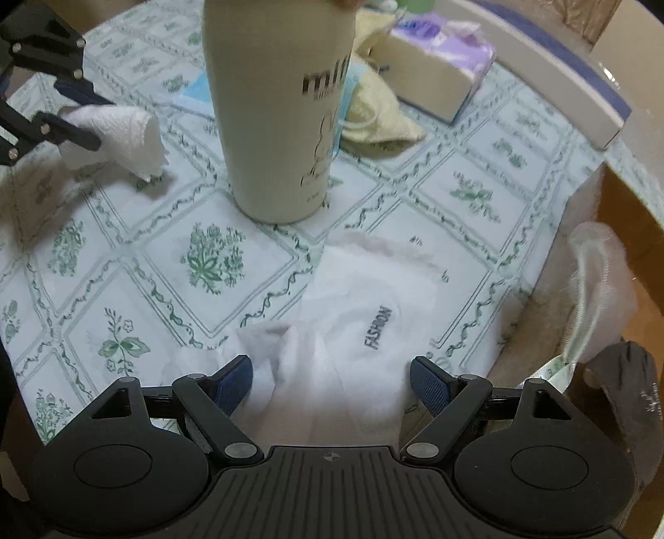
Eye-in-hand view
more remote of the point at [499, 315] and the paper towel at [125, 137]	the point at [499, 315]
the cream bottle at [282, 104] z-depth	11.2 cm
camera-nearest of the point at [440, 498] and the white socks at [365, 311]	the point at [440, 498]
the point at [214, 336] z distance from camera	16.5 cm
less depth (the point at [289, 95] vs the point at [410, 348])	the point at [289, 95]
